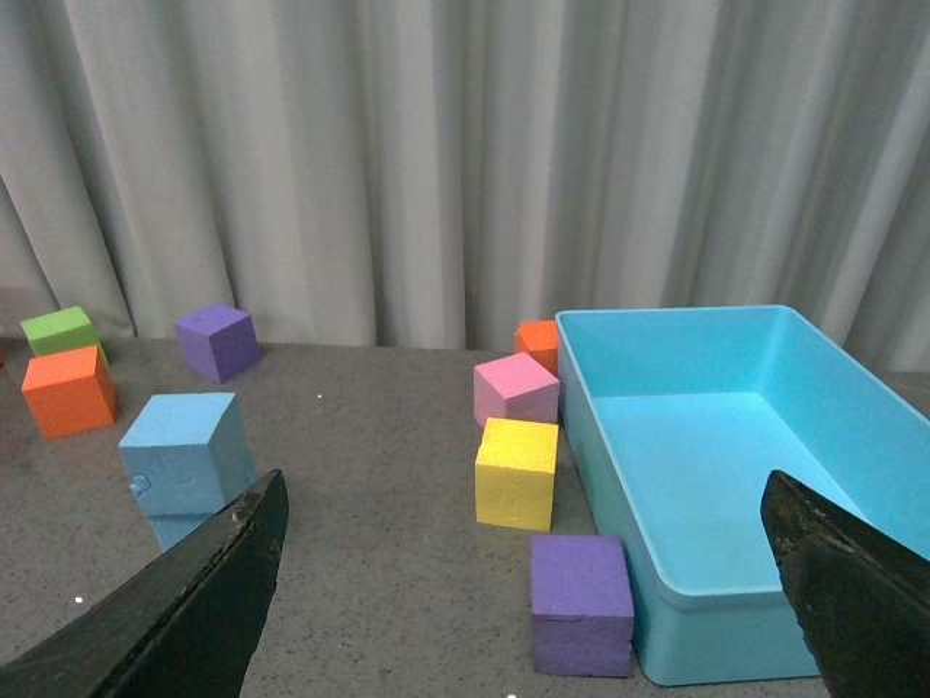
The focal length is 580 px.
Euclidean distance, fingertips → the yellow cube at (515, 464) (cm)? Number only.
33.9
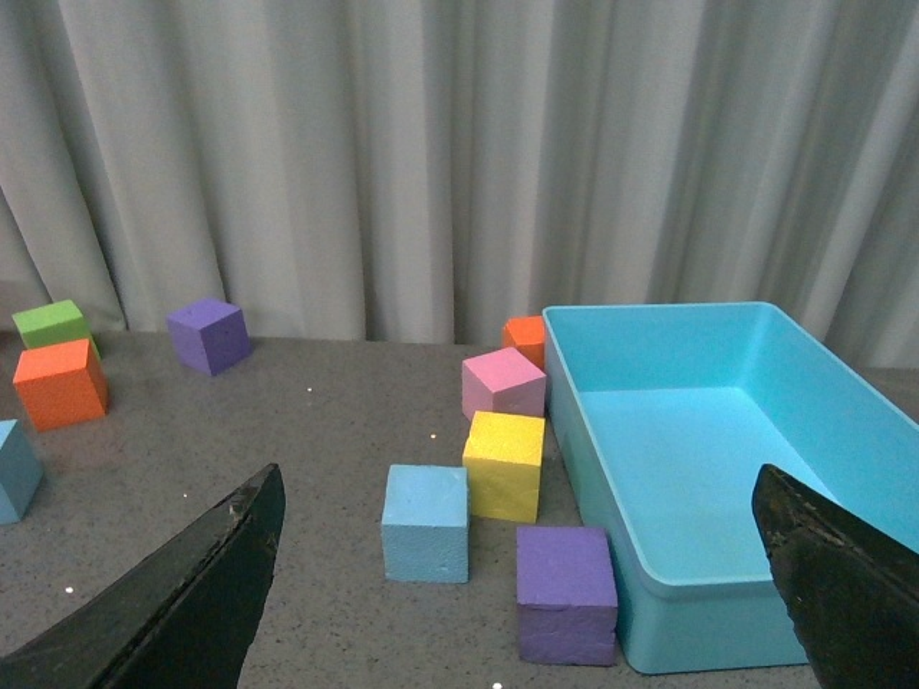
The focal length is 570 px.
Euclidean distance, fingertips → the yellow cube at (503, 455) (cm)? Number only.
34.6
